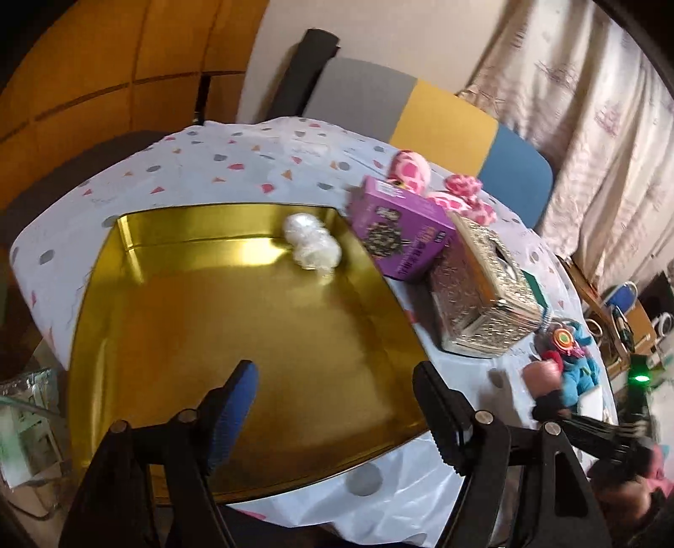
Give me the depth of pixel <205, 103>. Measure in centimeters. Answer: 85.4 centimeters
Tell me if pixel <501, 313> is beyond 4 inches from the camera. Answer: Yes
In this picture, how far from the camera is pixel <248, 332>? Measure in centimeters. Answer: 23.2 centimeters
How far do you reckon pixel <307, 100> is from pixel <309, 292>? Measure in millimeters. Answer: 1075 millimeters
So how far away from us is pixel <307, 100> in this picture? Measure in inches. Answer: 36.0 inches
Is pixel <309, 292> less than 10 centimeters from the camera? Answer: No
